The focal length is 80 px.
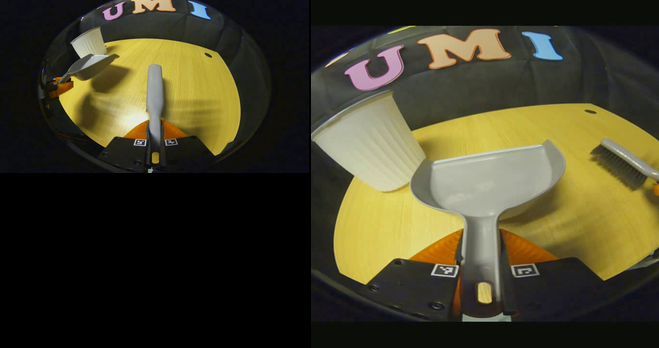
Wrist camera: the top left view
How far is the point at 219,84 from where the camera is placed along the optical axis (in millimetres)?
203

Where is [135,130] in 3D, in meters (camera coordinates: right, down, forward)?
(-0.029, 0.072, 0.097)

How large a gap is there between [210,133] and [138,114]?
0.196m

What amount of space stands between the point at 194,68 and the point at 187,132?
0.231m

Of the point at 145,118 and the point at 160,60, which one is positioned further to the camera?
the point at 160,60

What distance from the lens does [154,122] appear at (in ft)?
0.350

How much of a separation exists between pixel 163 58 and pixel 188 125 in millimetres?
258

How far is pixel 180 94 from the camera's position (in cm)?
18.9

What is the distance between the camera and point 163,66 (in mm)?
244

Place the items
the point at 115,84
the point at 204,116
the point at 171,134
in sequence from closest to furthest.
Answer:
1. the point at 171,134
2. the point at 204,116
3. the point at 115,84

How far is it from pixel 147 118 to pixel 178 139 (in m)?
0.100

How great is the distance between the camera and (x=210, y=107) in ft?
0.541

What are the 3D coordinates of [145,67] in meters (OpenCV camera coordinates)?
(-0.033, -0.080, 0.244)

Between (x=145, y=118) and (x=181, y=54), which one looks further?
(x=181, y=54)

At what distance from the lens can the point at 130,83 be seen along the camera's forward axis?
0.691 ft

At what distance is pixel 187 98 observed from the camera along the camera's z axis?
0.599ft

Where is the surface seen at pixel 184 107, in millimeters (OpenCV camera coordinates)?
(69, 53, 170)

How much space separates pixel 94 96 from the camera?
18.9 cm

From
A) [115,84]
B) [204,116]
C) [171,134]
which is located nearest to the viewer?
[171,134]

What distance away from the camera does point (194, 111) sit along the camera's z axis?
162 mm

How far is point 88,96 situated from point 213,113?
389 mm

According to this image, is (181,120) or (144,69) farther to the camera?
(144,69)
